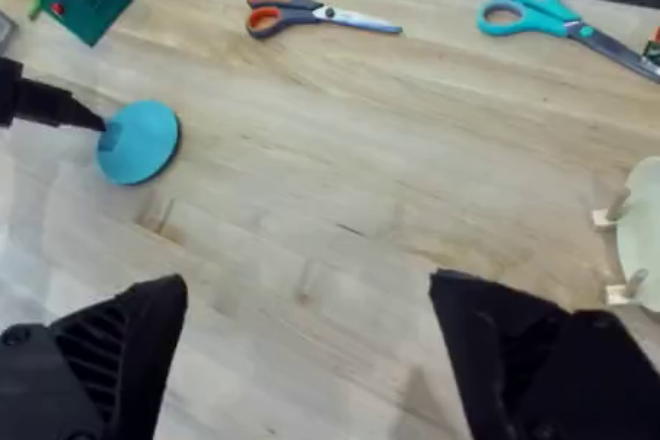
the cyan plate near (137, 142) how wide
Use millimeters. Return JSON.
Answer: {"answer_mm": 117}
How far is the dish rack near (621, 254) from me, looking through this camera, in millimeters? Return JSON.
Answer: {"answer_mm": 452}
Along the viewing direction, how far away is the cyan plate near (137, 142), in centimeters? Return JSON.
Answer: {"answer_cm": 66.5}
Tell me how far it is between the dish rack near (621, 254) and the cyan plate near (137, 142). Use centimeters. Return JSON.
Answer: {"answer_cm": 54.0}
